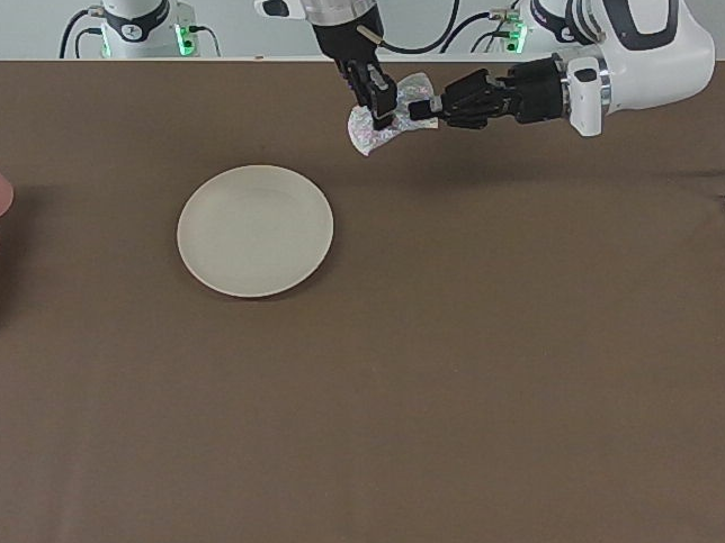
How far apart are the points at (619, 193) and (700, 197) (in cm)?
12.9
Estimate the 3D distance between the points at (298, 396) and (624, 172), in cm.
62.3
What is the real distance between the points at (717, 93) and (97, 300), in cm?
108.4
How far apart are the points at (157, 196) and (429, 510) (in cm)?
59.7
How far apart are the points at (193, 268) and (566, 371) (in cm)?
53.1
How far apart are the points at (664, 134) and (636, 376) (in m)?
0.446
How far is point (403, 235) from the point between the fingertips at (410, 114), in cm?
25.1
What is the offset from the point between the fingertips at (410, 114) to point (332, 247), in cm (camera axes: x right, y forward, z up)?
-10.0, 16.5, -17.7
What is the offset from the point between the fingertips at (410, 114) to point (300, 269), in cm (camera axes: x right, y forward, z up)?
-14.6, 14.5, -20.6
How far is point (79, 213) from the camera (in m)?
1.047
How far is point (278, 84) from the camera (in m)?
1.211
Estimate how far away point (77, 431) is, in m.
0.860
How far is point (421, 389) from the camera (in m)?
0.899
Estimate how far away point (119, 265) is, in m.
0.996
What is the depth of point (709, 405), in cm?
88.9
